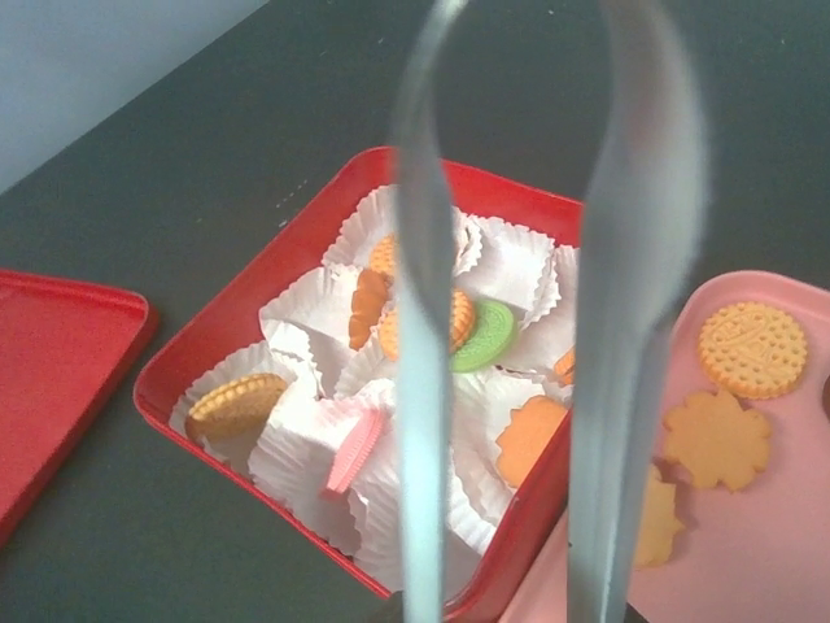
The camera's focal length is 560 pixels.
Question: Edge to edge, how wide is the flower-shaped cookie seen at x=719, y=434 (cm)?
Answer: 4.0

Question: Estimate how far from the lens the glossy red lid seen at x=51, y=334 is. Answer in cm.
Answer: 35.5

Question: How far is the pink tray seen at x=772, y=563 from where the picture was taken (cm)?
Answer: 21.1

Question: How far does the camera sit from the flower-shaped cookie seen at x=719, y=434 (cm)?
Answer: 23.0

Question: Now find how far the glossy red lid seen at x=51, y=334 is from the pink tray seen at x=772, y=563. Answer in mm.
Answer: 422

